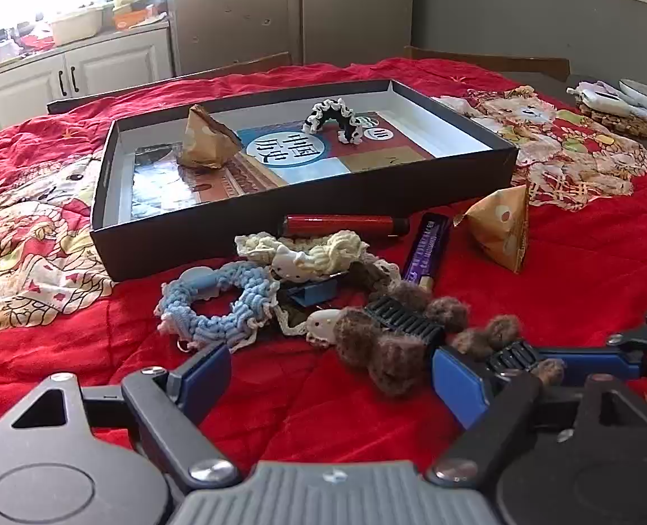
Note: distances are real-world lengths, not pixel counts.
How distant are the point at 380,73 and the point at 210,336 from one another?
57.0 cm

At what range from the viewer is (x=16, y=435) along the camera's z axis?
0.200 feet

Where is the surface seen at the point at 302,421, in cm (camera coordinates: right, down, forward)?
(-0.9, 6.9, 17.4)

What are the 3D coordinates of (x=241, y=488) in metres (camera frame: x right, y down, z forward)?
(-0.013, 0.035, 0.057)

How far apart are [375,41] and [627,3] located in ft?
3.171

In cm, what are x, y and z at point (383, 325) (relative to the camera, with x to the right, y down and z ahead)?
(2.6, 2.8, 18.4)

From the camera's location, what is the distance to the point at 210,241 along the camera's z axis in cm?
25.3

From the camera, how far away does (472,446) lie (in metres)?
0.068

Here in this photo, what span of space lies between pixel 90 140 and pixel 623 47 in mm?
1179

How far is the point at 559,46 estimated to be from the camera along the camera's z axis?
96.7 cm

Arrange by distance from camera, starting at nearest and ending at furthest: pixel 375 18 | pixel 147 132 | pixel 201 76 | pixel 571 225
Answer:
pixel 571 225, pixel 147 132, pixel 201 76, pixel 375 18

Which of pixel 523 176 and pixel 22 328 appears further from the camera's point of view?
pixel 523 176

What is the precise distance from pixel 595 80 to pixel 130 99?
1070 millimetres

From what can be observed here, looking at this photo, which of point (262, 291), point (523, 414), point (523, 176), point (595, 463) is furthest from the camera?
point (523, 176)

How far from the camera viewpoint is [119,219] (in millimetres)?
285

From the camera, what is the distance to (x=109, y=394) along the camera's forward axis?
94 millimetres

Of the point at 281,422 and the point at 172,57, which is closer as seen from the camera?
the point at 281,422

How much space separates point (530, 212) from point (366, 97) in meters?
0.249

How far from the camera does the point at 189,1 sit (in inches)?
44.55

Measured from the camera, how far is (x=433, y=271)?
0.245 meters

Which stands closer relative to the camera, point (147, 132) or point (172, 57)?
point (147, 132)

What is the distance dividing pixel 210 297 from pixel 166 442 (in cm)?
16.6

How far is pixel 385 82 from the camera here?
18.14 inches
